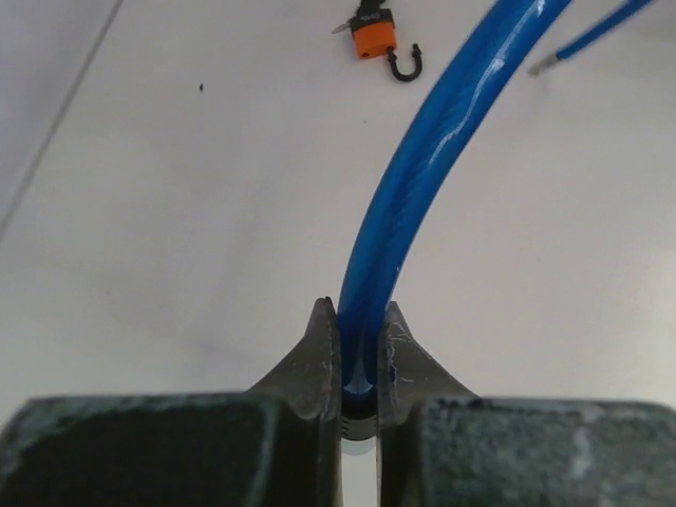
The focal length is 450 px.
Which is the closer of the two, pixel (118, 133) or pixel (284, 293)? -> pixel (284, 293)
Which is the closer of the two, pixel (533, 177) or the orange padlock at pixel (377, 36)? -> pixel (533, 177)
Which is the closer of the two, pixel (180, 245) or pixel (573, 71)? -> pixel (573, 71)
